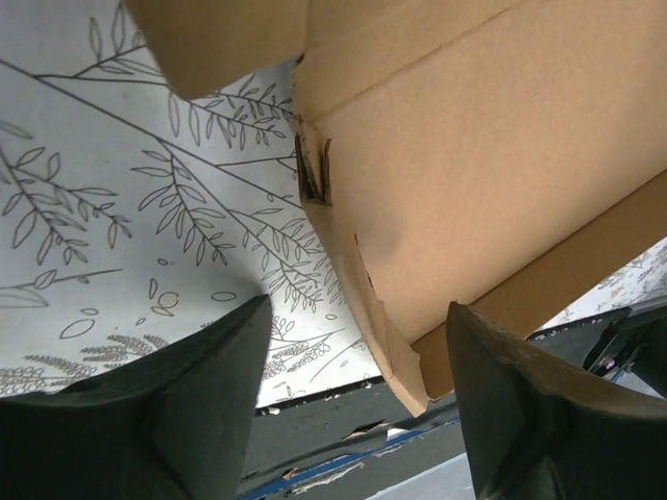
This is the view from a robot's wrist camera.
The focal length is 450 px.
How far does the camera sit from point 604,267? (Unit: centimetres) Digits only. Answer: 21.1
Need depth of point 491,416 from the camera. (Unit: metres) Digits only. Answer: 0.097
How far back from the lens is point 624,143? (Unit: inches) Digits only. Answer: 7.8
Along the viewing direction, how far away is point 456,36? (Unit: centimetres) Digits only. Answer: 12.5
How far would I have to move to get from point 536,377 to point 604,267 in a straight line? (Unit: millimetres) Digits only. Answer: 165
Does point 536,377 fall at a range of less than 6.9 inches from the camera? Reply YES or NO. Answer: YES
